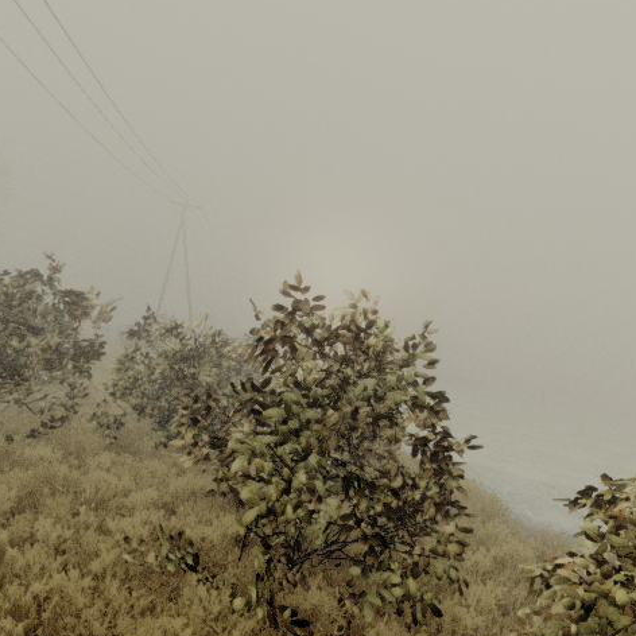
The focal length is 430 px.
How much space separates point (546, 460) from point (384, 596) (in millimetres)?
18193

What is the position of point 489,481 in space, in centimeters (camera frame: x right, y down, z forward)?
(511, 485, 1368)

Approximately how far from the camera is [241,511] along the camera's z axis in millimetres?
7019

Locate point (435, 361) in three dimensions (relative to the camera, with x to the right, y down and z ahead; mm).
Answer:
(1204, 437, 4574)

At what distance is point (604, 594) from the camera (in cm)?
301

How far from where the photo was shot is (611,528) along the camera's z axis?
12.6 feet

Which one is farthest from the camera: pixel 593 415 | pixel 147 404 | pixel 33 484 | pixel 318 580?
pixel 593 415

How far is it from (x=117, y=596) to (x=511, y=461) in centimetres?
1664

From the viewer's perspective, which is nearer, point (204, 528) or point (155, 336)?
point (204, 528)

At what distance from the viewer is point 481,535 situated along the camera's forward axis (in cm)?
753

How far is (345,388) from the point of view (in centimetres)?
487

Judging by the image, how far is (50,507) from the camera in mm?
5714

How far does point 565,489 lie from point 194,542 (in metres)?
13.4

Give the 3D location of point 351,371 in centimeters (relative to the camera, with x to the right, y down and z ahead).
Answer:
(36, 58, 492)

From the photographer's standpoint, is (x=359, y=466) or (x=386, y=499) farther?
(x=359, y=466)

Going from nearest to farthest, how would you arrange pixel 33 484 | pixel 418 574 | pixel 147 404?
pixel 418 574, pixel 33 484, pixel 147 404

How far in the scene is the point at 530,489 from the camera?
1379 cm

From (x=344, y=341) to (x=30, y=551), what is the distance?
13.3 ft

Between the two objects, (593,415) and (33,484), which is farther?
(593,415)

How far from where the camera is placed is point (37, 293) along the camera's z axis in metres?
8.74
